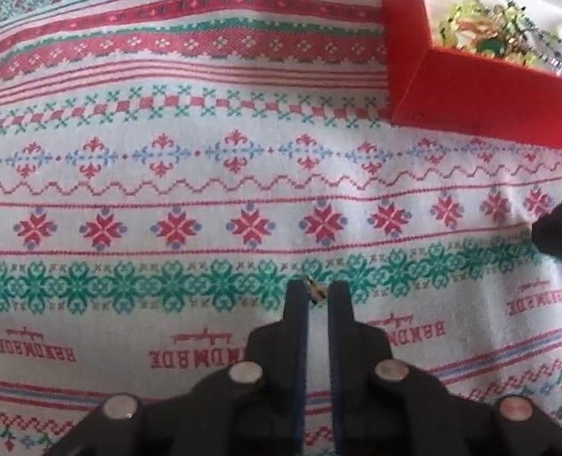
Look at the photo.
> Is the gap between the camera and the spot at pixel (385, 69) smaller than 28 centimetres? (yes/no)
Yes.
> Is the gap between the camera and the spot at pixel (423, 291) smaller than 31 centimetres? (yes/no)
Yes.
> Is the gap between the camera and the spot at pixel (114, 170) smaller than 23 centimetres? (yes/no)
Yes.
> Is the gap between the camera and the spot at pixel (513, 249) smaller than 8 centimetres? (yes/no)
No.
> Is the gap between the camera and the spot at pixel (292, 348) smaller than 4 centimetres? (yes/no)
No.
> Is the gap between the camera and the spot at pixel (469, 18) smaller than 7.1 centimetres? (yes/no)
No.
